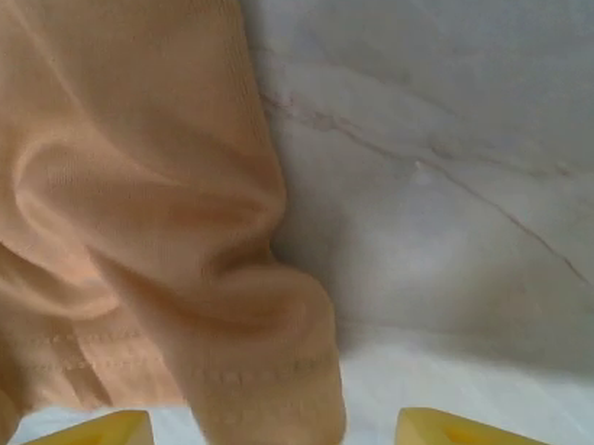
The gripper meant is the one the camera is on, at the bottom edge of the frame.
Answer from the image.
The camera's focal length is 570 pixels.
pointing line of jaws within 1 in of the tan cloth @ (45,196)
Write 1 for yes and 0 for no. 0
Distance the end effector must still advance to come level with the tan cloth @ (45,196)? 2.3 cm
